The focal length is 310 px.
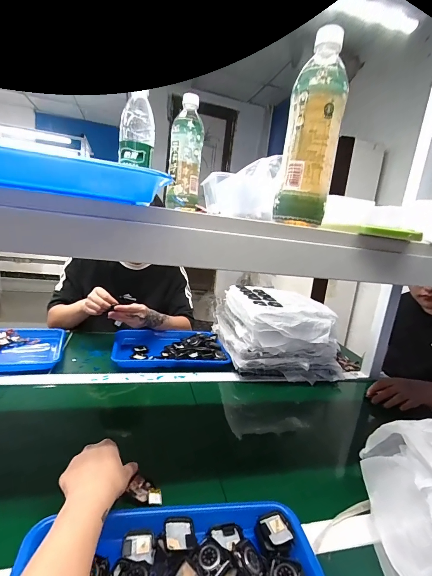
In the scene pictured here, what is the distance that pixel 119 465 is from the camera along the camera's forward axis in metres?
0.39

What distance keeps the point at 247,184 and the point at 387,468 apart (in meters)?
0.52

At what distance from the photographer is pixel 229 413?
35.38 inches

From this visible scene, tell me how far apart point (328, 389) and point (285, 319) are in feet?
0.74

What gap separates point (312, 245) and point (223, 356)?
0.56m

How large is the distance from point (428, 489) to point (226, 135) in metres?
2.73

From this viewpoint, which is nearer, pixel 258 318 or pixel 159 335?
pixel 258 318

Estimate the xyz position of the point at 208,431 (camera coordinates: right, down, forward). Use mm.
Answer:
(-22, 427, 920)

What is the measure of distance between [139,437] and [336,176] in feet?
4.85

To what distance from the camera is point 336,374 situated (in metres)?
0.83

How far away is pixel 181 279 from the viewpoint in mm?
1172

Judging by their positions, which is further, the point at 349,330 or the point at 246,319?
the point at 349,330

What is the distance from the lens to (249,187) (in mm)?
577

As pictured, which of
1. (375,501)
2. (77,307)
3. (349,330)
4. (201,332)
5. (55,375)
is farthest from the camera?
(349,330)

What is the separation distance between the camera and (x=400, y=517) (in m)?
0.40

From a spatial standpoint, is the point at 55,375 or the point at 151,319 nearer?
the point at 55,375

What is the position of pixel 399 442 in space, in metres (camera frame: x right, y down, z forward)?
(0.284, 0.240, 0.479)

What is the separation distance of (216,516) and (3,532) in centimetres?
32.2

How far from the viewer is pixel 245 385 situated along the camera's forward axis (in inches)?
32.24

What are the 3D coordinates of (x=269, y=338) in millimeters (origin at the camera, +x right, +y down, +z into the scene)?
(139, 132, 809)

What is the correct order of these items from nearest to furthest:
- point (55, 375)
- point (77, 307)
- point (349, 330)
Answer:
point (55, 375)
point (77, 307)
point (349, 330)

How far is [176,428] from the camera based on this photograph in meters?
0.92

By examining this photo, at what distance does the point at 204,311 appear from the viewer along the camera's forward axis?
2.90 m
